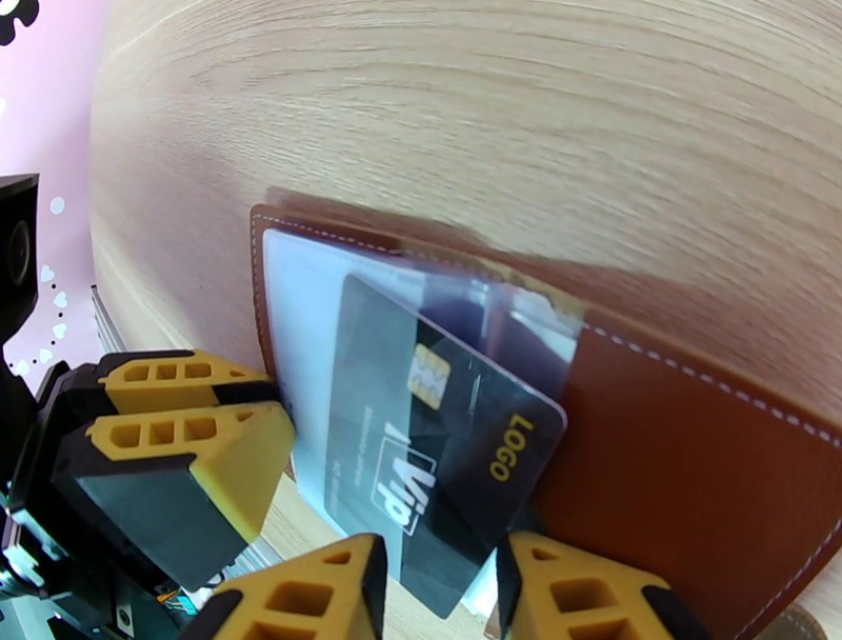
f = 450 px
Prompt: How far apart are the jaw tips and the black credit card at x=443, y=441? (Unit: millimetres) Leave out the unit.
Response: 27

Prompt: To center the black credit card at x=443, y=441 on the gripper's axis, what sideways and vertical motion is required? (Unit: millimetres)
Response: left by 1, up by 24

